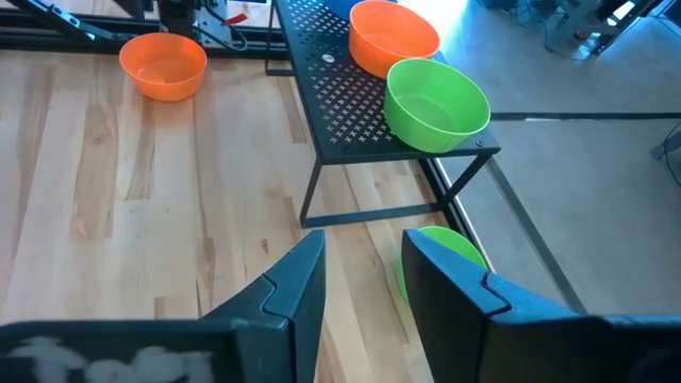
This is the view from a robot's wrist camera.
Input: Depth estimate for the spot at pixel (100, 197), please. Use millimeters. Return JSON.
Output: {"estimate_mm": 420}
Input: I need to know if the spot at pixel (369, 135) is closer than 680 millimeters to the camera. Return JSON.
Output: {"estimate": true}
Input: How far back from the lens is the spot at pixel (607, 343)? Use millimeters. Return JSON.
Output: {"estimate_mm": 38}
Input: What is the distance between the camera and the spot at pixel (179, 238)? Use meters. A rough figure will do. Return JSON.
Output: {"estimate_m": 0.42}
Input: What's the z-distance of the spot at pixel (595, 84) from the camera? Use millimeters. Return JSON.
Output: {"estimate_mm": 2818}
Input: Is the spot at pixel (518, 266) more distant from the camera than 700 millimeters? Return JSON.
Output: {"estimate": true}
